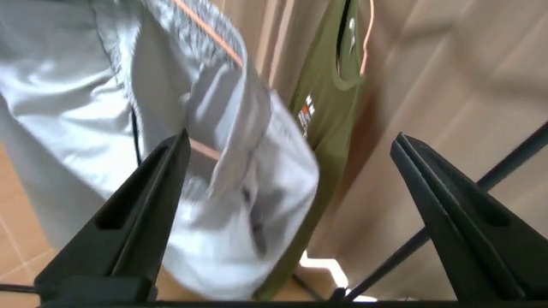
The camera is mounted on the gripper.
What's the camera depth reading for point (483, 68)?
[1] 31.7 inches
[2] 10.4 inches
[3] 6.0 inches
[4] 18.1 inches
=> 4
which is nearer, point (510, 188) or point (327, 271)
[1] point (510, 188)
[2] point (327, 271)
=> 1
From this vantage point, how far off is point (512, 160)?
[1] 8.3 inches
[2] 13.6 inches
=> 2
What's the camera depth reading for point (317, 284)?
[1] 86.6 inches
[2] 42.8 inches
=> 2
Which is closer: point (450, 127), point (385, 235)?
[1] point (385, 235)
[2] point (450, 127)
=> 2
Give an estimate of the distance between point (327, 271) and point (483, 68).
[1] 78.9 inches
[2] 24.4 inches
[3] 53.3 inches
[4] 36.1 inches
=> 4
